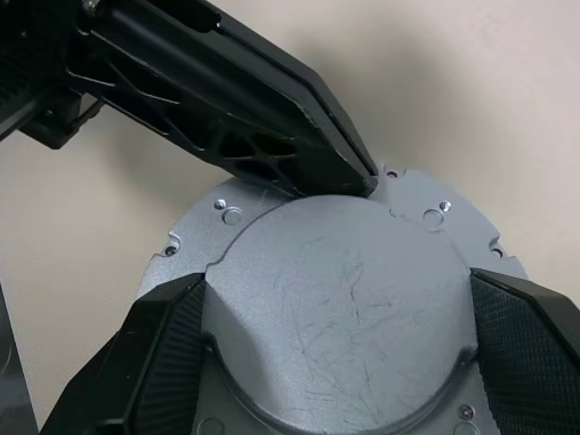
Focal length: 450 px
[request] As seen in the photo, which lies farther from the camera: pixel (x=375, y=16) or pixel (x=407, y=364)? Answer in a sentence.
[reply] That would be pixel (x=375, y=16).
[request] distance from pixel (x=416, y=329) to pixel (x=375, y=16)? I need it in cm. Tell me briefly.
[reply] Around 14.0 cm, point to point.
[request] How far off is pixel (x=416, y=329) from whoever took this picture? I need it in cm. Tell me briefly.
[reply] Approximately 9.1 cm.
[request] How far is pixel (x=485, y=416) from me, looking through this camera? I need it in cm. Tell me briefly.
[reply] 8.5 cm, roughly.
